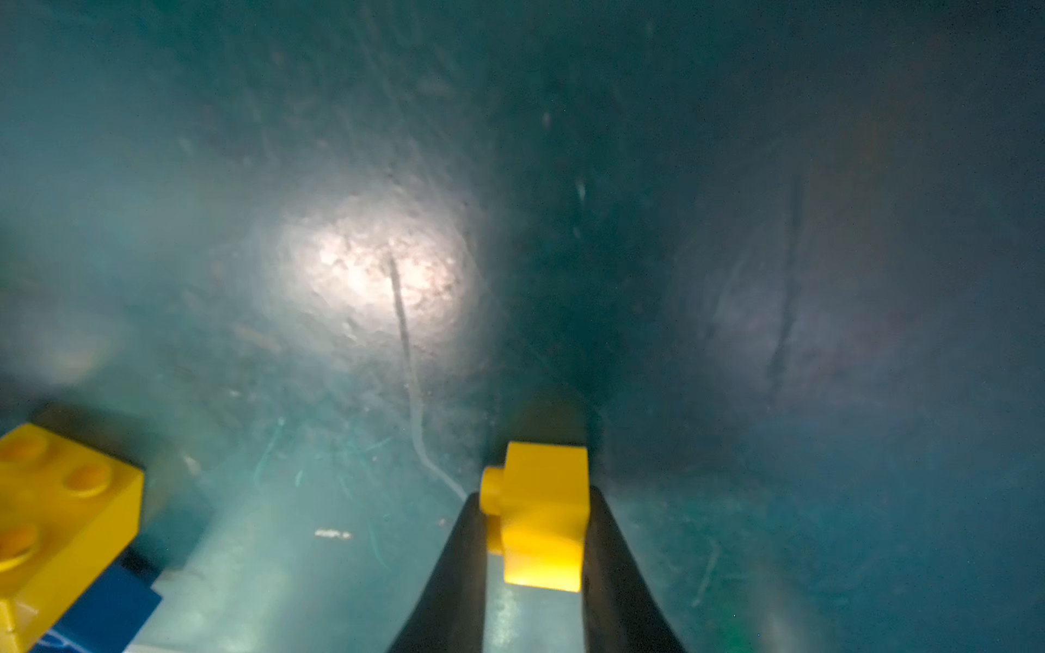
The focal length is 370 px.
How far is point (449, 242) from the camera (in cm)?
6.9
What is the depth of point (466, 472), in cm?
9.9
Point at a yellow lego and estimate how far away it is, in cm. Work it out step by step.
Position in the image: (535, 499)
Endpoints: (528, 586), (539, 445)
Size in the image = √((539 - 528)² + (586 - 445)²) = 141 px
True size ≈ 3.2 cm
Distance from the camera = focal length × true size / size in the image = 370 × 3.2 / 141 = 8.4 cm
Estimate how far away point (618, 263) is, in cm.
6.8
